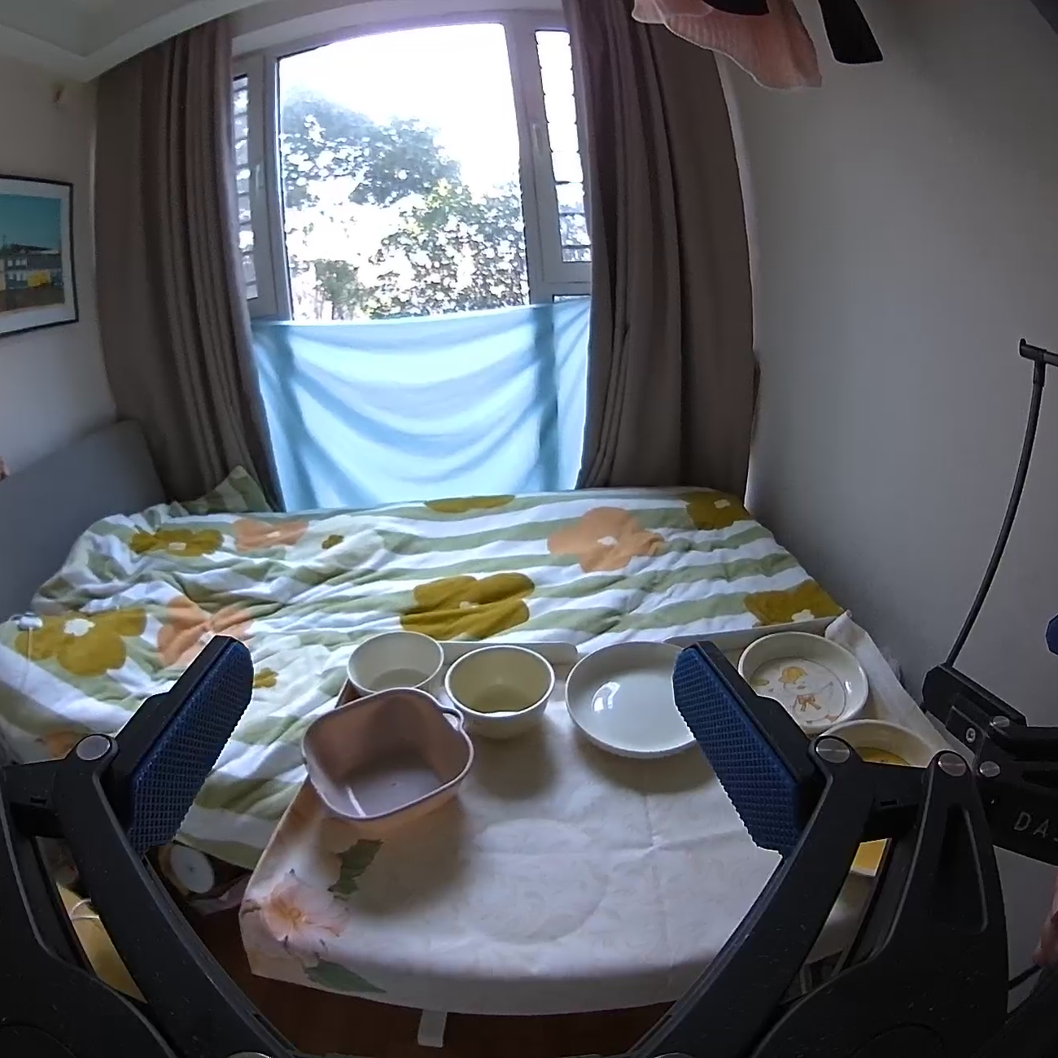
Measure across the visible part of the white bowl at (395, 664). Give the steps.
Actual span ≈ 11.4 cm
Opposite edges: (348, 667), (443, 655)
Span in pixels = √((443 − 348)² + (667 − 655)²) = 96 px
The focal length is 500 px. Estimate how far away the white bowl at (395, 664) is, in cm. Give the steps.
Depth = focal length × actual span / span in pixels = 500 × 11.4 / 96 = 59.4 cm
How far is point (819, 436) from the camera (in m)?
1.076
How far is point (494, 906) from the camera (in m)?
0.311
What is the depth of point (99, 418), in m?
1.378
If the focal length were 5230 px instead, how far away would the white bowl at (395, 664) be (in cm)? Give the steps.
Depth = focal length × actual span / span in pixels = 5230 × 11.4 / 96 = 621.1 cm
